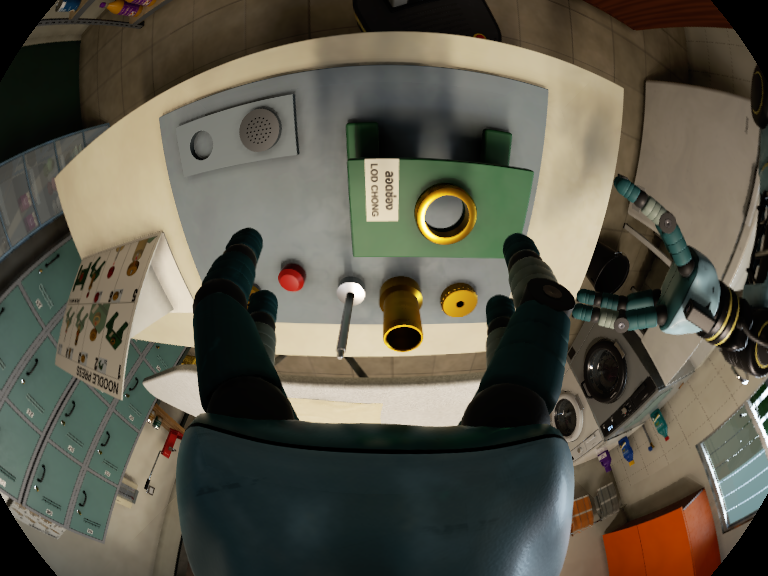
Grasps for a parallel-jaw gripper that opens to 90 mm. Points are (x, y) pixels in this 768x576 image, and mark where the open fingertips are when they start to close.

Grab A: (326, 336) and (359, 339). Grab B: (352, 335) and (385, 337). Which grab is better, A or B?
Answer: A

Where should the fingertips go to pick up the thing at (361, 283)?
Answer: [[329, 336], [356, 340]]

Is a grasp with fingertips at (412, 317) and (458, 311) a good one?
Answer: No

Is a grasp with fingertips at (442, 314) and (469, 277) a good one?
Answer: Yes

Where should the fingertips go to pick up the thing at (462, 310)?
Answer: [[448, 317], [473, 278]]

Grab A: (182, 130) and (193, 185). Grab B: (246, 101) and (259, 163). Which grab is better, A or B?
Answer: B

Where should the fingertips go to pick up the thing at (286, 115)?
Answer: [[228, 105], [236, 168]]

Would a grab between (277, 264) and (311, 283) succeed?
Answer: Yes

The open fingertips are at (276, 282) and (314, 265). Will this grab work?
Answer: Yes

